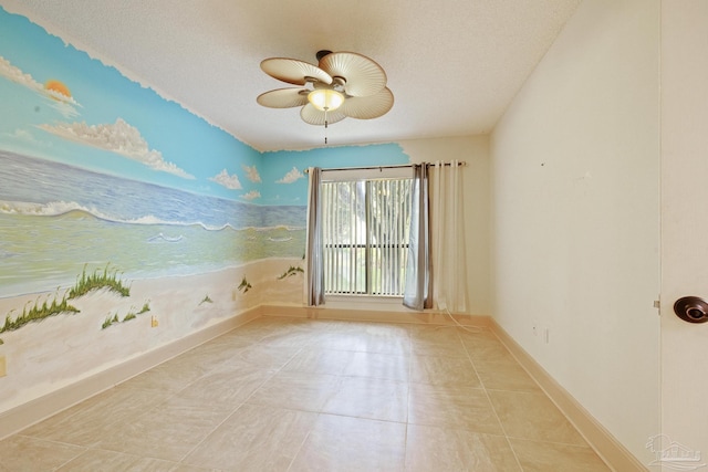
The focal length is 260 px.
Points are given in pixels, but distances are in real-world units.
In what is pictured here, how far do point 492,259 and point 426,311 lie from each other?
3.50 feet

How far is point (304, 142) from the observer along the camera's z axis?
370 centimetres

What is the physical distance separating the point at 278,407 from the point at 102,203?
1.94m

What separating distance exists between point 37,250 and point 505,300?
3.81 m

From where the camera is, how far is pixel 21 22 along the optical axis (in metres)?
1.55

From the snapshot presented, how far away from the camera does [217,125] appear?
312 cm

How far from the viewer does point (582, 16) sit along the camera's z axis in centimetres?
146

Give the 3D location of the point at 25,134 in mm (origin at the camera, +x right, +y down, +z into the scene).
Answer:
(-1981, -615, 1582)

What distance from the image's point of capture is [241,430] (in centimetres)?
151

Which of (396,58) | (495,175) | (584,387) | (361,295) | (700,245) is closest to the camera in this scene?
(700,245)

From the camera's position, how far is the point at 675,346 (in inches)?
30.0

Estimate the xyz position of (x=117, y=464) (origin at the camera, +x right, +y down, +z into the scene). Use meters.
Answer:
(-1.14, 1.11, 1.27)

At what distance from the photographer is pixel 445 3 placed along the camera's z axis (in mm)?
1487

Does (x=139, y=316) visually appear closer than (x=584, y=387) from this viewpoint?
No

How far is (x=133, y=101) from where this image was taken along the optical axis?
2166 mm

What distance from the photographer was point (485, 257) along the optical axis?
341cm

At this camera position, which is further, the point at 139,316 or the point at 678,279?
the point at 139,316

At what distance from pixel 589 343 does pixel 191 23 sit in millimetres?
2999

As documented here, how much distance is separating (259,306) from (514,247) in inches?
134

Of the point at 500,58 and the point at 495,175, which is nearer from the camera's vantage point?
the point at 500,58

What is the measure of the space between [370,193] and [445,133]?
4.09 ft

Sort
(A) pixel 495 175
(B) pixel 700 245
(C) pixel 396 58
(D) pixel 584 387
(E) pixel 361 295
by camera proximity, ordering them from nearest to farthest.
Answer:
(B) pixel 700 245 → (D) pixel 584 387 → (C) pixel 396 58 → (A) pixel 495 175 → (E) pixel 361 295

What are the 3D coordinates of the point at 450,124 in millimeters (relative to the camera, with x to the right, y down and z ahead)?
(1148, -1326, 3107)
